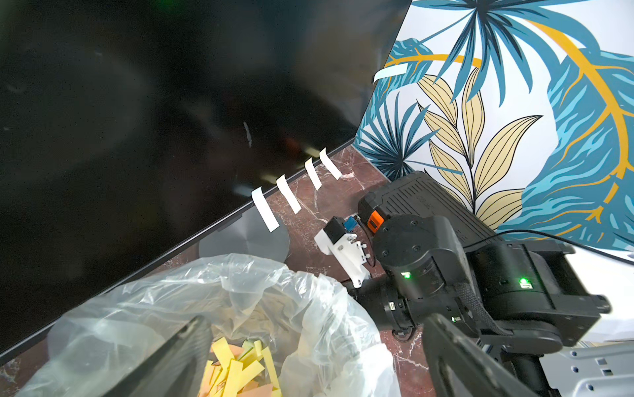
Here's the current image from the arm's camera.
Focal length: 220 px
When the spot at 335,92 and the spot at 172,161 are compared by camera distance, the farther is the spot at 335,92.
Straight-line distance, the spot at 172,161 to the spot at 152,245: 11.2 centimetres.
The spot at 236,154 lies at roughly 27.7 centimetres from the camera.
From the spot at 308,121 to the spot at 476,41 it is 48.7 centimetres.
Of the spot at 308,121 and the spot at 283,94, the one farther from the camera is the spot at 308,121.
